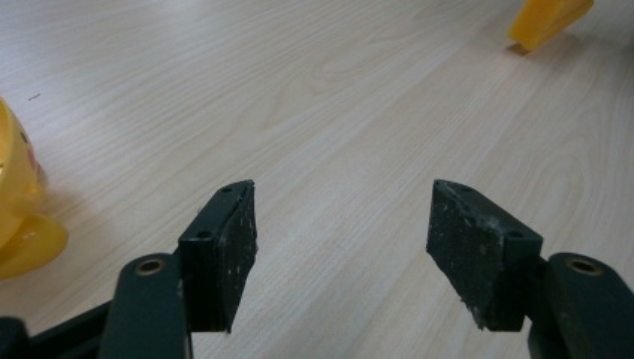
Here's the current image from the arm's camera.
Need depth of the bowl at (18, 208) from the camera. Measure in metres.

roughly 0.138 m

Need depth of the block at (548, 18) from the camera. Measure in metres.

roughly 0.295 m

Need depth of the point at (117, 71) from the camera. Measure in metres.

roughly 0.269 m

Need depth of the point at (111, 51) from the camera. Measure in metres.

roughly 0.287 m

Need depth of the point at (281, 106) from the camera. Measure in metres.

roughly 0.252 m

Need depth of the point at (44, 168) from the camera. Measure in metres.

roughly 0.201 m

